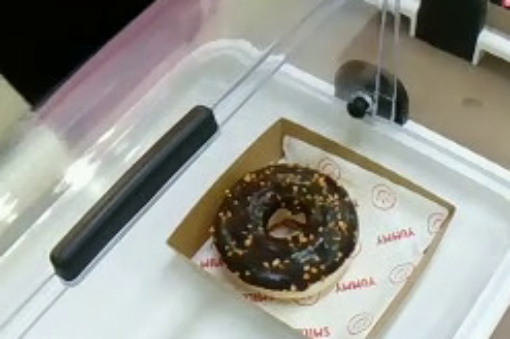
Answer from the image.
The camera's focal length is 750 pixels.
open gripper how much for the chocolate donut located at 285,220?
9.0cm.
Depth estimate for the brown paper box located at 188,238, please.
48.3cm.
